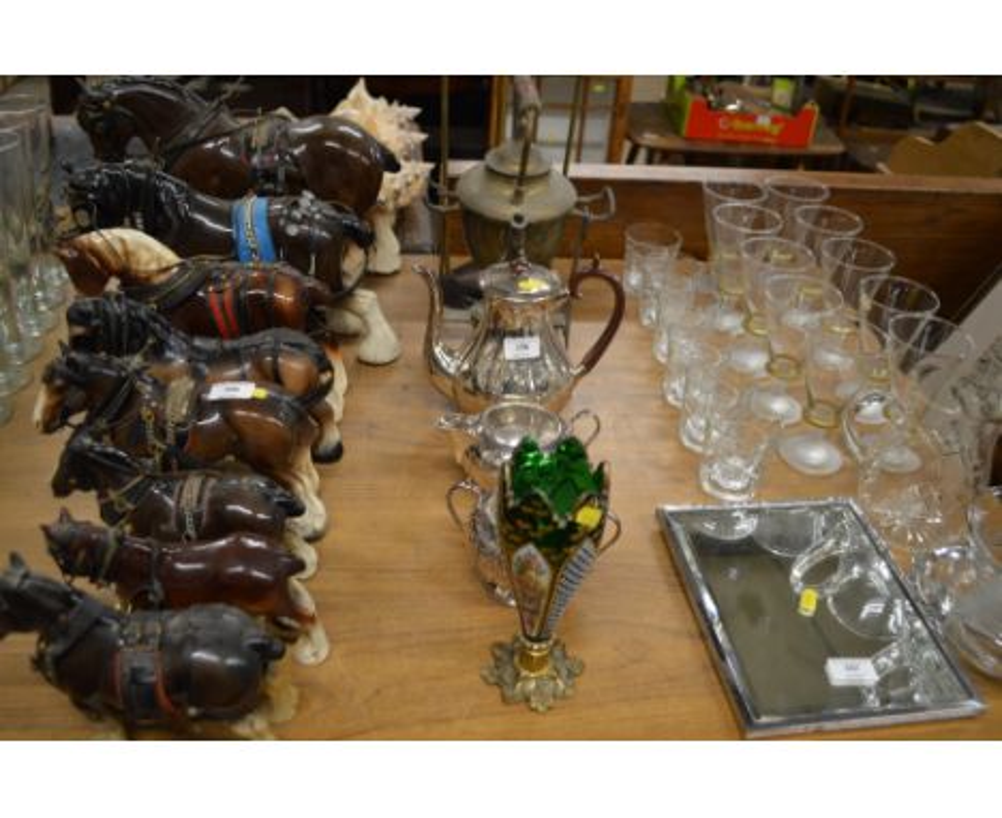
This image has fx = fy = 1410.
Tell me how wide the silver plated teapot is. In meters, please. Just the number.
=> 0.21
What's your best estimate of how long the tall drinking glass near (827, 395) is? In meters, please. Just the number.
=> 0.19
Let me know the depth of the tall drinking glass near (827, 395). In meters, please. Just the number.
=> 1.57
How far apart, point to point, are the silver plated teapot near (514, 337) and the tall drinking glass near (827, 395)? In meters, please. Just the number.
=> 0.39
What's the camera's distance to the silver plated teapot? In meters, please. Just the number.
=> 1.41
